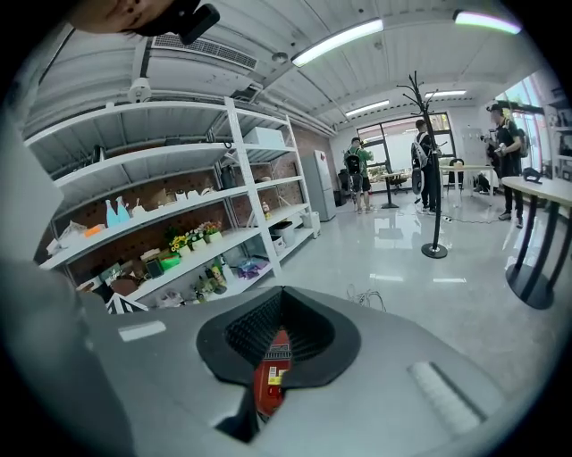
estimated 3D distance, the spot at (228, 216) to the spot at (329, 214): 197 cm.
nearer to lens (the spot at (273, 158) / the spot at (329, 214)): The spot at (273, 158).
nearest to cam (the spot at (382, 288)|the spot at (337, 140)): The spot at (382, 288).
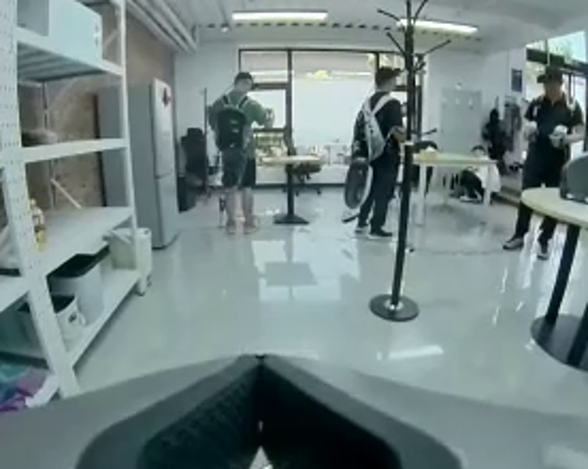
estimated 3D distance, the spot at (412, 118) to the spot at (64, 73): 181 cm.
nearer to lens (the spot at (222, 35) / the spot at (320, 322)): The spot at (320, 322).
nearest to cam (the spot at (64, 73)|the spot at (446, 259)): The spot at (64, 73).
